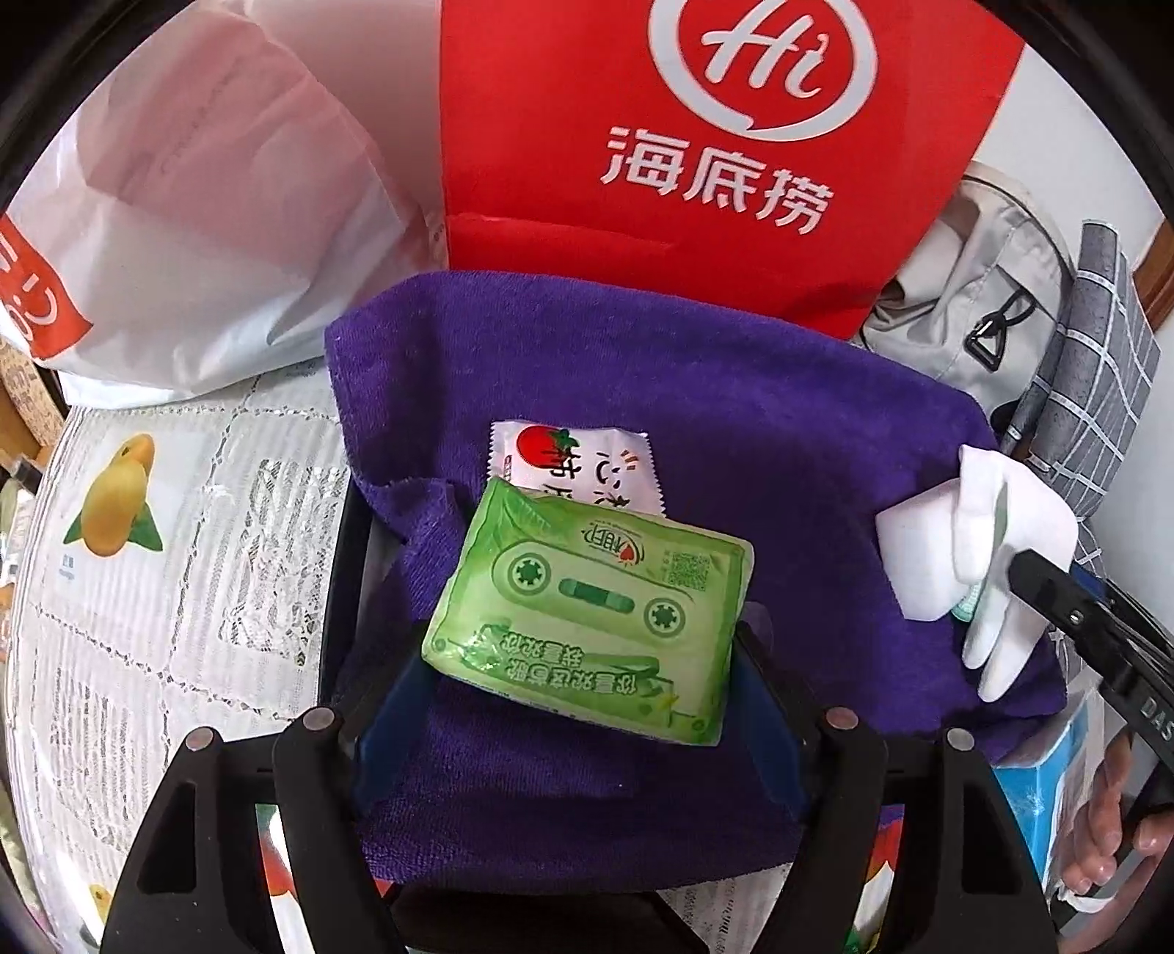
Looking at the green tissue pack, how wide is it? Reply in plain English. The estimated width of the green tissue pack is 0.068m.
How far apart are the purple towel seen at [734, 456] and the white sponge block seen at [914, 562] in real space, point to point? Reply in plain English. The purple towel and the white sponge block sit about 0.094m from each other.
How far is the strawberry-print sachet seen at [573, 463] to the green tissue pack seen at [591, 599]? Reply in plain English. The straight-line distance between the strawberry-print sachet and the green tissue pack is 0.071m.
What depth would a depth sensor at the camera report for the strawberry-print sachet? Reply in plain English. The depth of the strawberry-print sachet is 0.161m.
